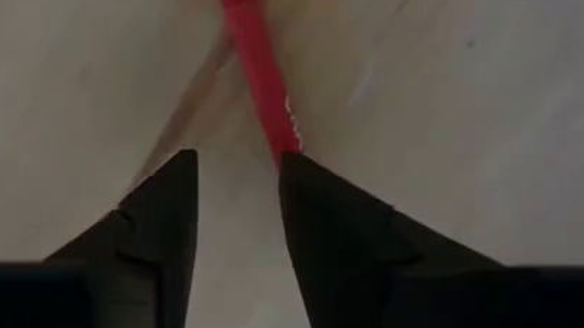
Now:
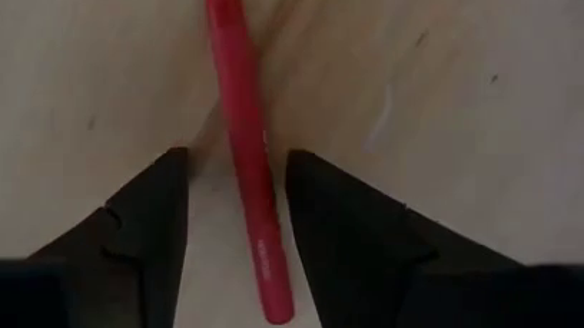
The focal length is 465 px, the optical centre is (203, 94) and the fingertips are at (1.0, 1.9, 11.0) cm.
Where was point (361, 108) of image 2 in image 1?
[343, 68]
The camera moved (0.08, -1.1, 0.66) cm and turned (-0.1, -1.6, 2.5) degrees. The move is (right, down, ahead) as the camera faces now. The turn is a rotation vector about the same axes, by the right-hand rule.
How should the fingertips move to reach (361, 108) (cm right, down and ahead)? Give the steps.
Match in image 1: (343, 68)
Lens distortion: small
With the camera's turn undone = (343, 68) rotated by (0.1, 1.6, -2.5) degrees = (356, 61)
Parallax in y = 61 - 108 = -47 px
Pixels from centre = 61 - 94 = -33 px
Depth = (focal length * move down - pixels from centre * move ahead) / parallax = (465 * (-1.1) - (-33) * 0.66) / (-47) = (-511.5 - (-21.78)) / (-47) = -489.72 / (-47) = 10.4 cm
Right of the camera = (x - centre x) * depth / focal length = (361 - 203) * 10.4 / 465 = 3.5 cm
Down from the camera = (y - centre y) * depth / focal length = (108 - 94) * 10.4 / 465 = 0.3 cm
From the fingertips = (right, down, depth) - fingertips = (3.5, 0.3, 10.4) - (1.0, 1.9, 11.0) = (2.5, -1.6, -0.6) cm
If I closed now, would that point be between the fingertips? maybe
